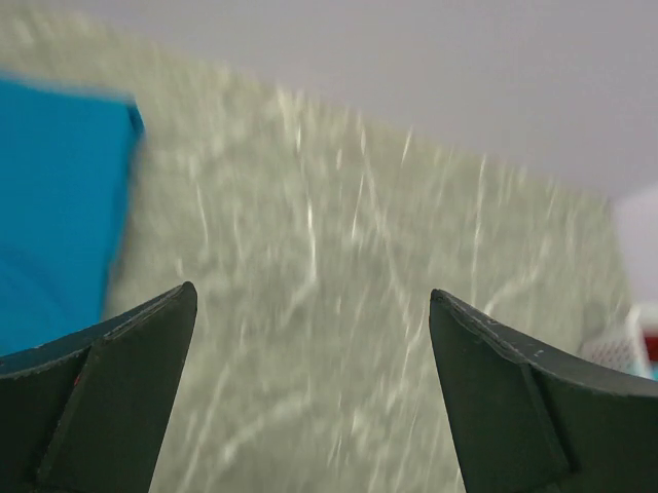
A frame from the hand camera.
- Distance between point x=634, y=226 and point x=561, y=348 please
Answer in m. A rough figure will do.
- 0.36 m
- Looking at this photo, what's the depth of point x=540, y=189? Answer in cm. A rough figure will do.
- 72 cm
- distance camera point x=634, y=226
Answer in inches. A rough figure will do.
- 31 in
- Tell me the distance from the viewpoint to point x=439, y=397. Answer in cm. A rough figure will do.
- 48 cm
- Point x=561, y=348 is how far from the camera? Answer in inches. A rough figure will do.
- 24 in
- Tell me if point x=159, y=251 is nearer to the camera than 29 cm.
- no
